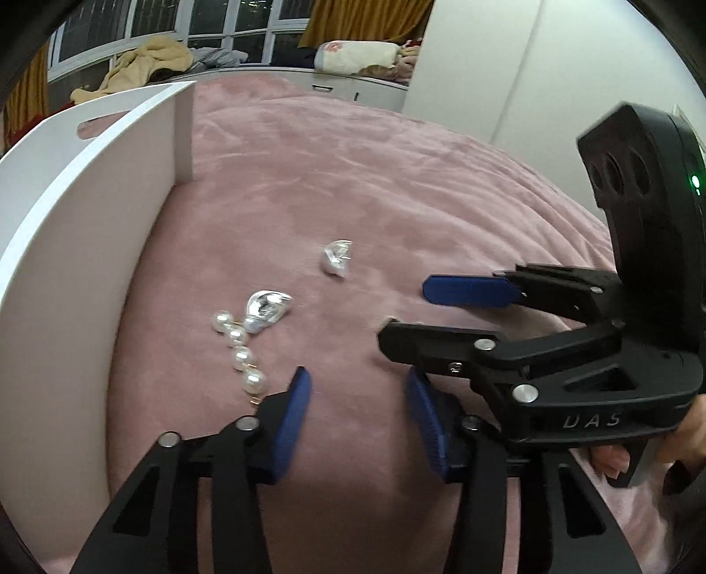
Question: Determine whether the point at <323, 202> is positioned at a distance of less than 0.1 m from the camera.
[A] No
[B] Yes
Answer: A

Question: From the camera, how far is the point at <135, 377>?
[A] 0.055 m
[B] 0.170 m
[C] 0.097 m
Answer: C

